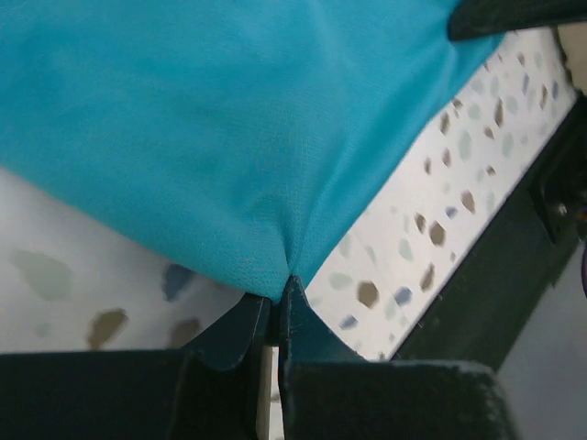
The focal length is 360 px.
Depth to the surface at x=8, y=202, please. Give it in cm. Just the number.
11.5

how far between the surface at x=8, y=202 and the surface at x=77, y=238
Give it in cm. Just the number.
2.3

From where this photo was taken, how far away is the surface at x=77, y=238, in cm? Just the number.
12.7

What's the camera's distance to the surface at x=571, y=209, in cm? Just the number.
33.5

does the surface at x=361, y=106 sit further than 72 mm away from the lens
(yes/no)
yes

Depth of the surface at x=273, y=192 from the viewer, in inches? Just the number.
5.8

